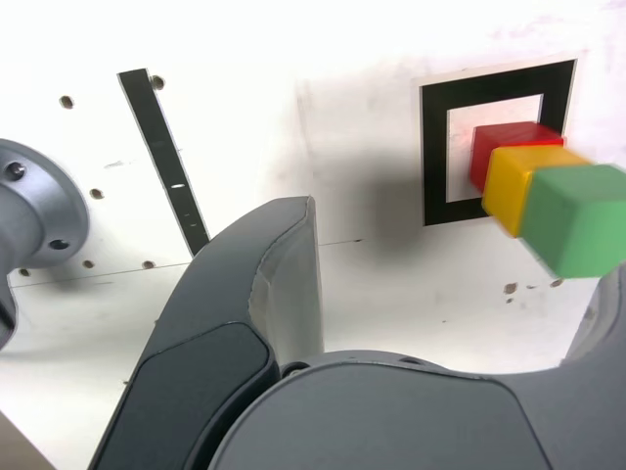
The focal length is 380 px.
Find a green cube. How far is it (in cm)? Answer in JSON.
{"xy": [574, 212], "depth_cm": 16.0}
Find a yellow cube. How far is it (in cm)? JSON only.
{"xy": [512, 164], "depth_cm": 20.7}
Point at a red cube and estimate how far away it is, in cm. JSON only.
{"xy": [490, 137], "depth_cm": 24.2}
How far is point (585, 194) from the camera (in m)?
0.162
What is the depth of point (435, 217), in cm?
29.7
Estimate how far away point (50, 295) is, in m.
0.336
